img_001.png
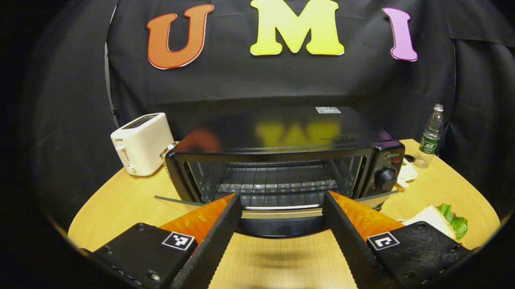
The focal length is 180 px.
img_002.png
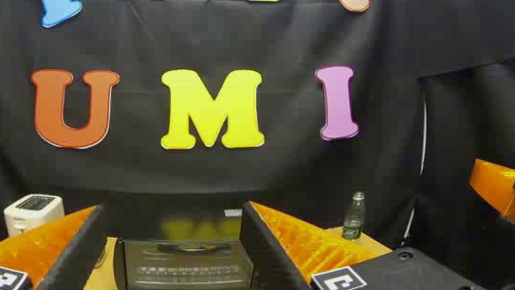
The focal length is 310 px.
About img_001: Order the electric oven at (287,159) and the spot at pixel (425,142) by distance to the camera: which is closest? The electric oven at (287,159)
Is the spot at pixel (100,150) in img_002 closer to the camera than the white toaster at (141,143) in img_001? No
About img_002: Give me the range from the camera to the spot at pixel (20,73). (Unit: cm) 72 centimetres
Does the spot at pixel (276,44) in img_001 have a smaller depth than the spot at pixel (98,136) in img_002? Yes
